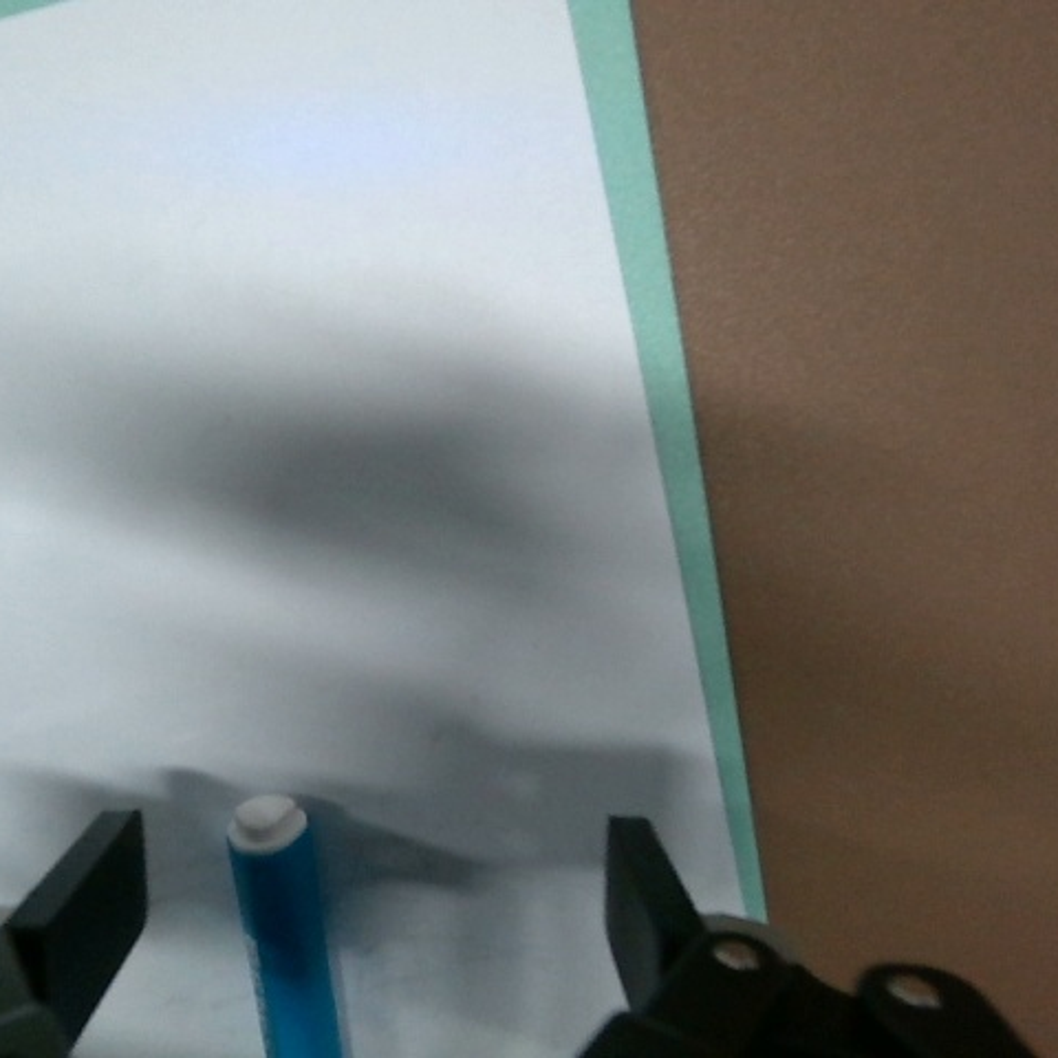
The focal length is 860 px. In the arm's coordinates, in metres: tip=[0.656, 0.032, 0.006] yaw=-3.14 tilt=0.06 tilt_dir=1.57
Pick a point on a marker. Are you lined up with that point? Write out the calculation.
Marker: pixel (281, 946)
Where the gripper would land: (385, 827)
Error right in the image ~ -0.019 m
Error up in the image ~ -0.018 m
Image right, in the arm's axes = (cos(yaw), sin(yaw)) = (cos(-3.14), sin(-3.14)) = (-1.000, -0.002)
Image up, in the arm's axes = (-sin(yaw), cos(yaw)) = (0.002, -1.000)
Move = error right * image right + error up * image up = -0.019 * (-1.000, -0.002) + (-0.018) * (0.002, -1.000) = (0.019, 0.018) m
Goal = tip + move = (0.656, 0.032) + (0.019, 0.018) = (0.675, 0.050) m
Length of the move = sqrt(0.019**2 + 0.018**2) = 0.026 m
Lined up (within 0.02 m)? 0.026 >= 0.02, so no
